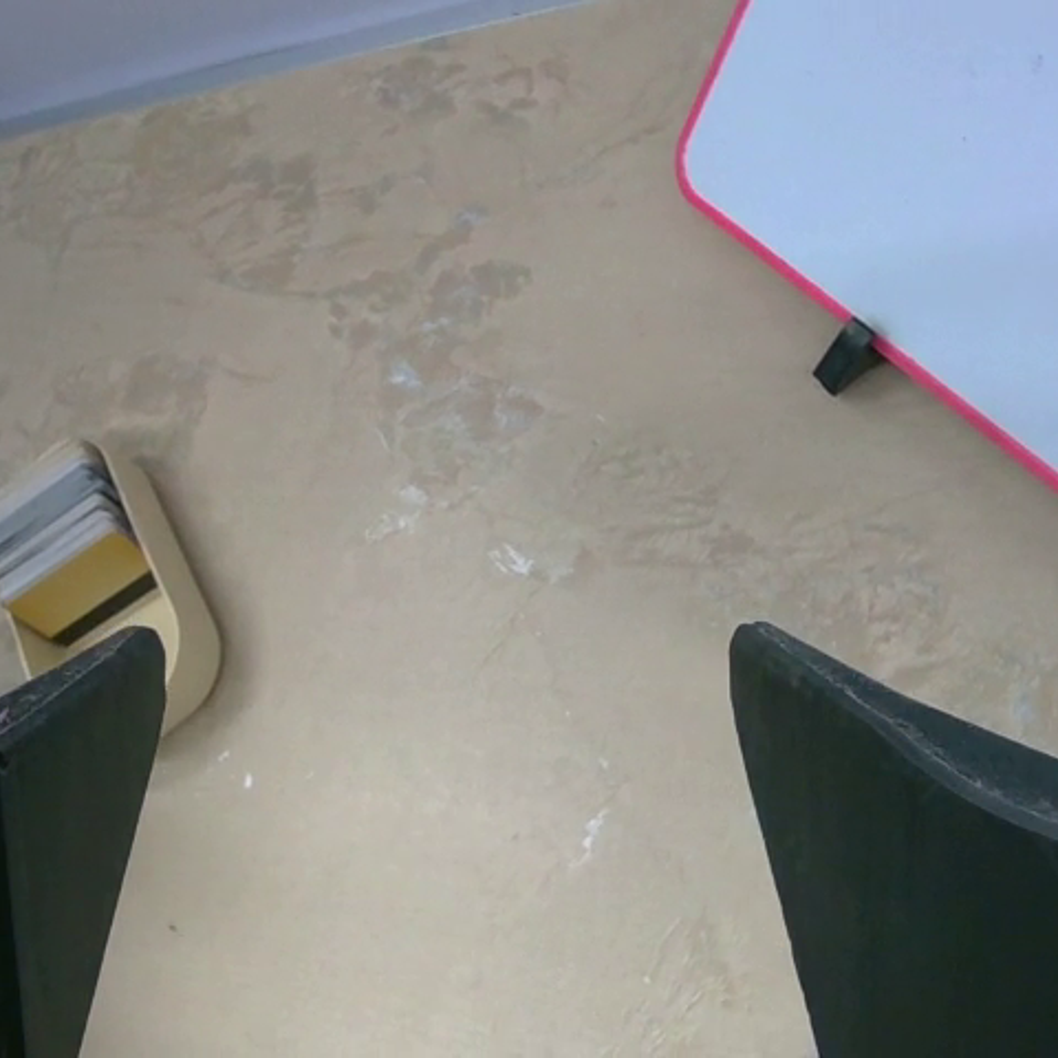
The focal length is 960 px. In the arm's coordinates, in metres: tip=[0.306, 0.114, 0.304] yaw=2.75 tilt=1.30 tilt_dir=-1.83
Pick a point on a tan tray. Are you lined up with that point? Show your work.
Tan tray: pixel (179, 616)
Spot straight below the gripper: (745, 812)
Offset right in the picture ≈ -0.272 m
Offset up in the picture ≈ 0.106 m
Picture right, in the arm's axes = (cos(yaw), sin(yaw)) = (cos(2.75), sin(2.75)) = (-0.924, 0.382)
Picture up, in the arm's axes = (-sin(yaw), cos(yaw)) = (-0.382, -0.924)
Move = offset right × picture right + offset up × picture up = -0.272 × (-0.924, 0.382) + 0.106 × (-0.382, -0.924) = (0.211, -0.202) m
Target = tip + move = (0.306, 0.114) + (0.211, -0.202) = (0.517, -0.088) m
Distance to move = √(0.211² + (-0.202)²) = 0.292 m
Lined up (within 0.02 m)? 0.292 ≥ 0.02, so no
